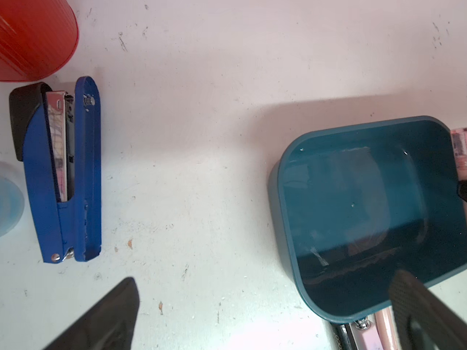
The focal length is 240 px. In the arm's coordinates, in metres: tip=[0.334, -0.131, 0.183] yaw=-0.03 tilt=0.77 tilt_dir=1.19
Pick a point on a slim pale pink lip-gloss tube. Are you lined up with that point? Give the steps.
Slim pale pink lip-gloss tube: pixel (462, 136)
Where the gripper would land if lowered straight down: (204, 245)
Error right in the picture ≈ 0.249 m
Error up in the picture ≈ 0.103 m
Picture right, in the arm's axes = (cos(yaw), sin(yaw)) = (cos(-0.03), sin(-0.03)) = (1.000, -0.030)
Picture up, in the arm's axes = (-sin(yaw), cos(yaw)) = (0.030, 1.000)
Move = error right × picture right + error up × picture up = 0.249 × (1.000, -0.030) + 0.103 × (0.030, 1.000) = (0.252, 0.096) m
New position = tip + move = (0.334, -0.131) + (0.252, 0.096) = (0.586, -0.035) m
Length of the move = √(0.252² + 0.096²) = 0.270 m
Lined up (within 0.02 m)? 0.270 ≥ 0.02, so no
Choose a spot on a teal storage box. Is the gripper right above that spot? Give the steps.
Teal storage box: pixel (367, 204)
Where the gripper would land if lowered straight down: (204, 245)
Error right in the picture ≈ 0.205 m
Error up in the picture ≈ 0.041 m
Picture right, in the arm's axes = (cos(yaw), sin(yaw)) = (cos(-0.03), sin(-0.03)) = (1.000, -0.030)
Picture up, in the arm's axes = (-sin(yaw), cos(yaw)) = (0.030, 1.000)
Move = error right × picture right + error up × picture up = 0.205 × (1.000, -0.030) + 0.041 × (0.030, 1.000) = (0.206, 0.035) m
New position = tip + move = (0.334, -0.131) + (0.206, 0.035) = (0.540, -0.096) m
Length of the move = √(0.206² + 0.035²) = 0.209 m
Lined up (within 0.02 m)? 0.209 ≥ 0.02, so no
